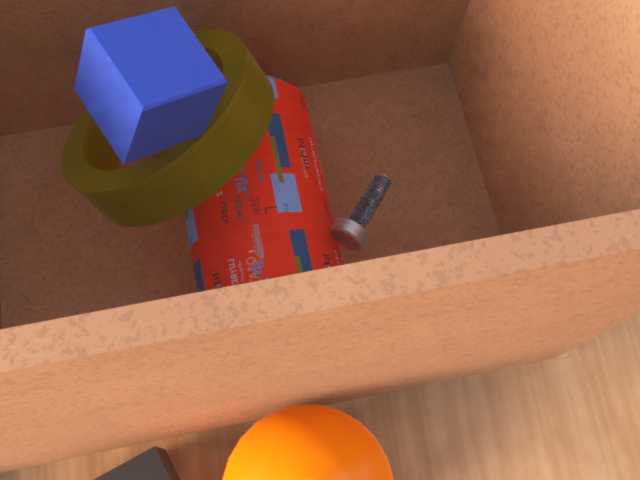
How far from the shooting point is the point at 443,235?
0.41 metres

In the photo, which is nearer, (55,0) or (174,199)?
(174,199)

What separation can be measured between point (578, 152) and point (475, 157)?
5.12 inches

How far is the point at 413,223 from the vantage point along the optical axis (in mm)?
416

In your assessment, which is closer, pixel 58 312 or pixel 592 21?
pixel 592 21

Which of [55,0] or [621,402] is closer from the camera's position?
[55,0]

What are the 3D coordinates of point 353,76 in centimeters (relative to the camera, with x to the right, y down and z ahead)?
(2.1, -10.0, 44.4)

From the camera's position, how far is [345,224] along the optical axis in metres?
0.34

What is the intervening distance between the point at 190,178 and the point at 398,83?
196 mm

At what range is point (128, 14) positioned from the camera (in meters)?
0.35

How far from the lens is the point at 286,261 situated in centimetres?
32.9

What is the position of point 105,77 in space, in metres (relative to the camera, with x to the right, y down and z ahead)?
(-0.074, -0.056, 0.250)

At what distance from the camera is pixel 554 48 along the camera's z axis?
0.31 meters

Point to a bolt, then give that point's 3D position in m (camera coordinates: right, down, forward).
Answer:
(360, 216), at (0.019, -0.011, 0.349)

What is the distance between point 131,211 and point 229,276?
5.4 cm

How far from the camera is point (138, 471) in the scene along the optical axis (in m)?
0.34

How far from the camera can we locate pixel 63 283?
0.40m

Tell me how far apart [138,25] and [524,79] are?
0.18 meters
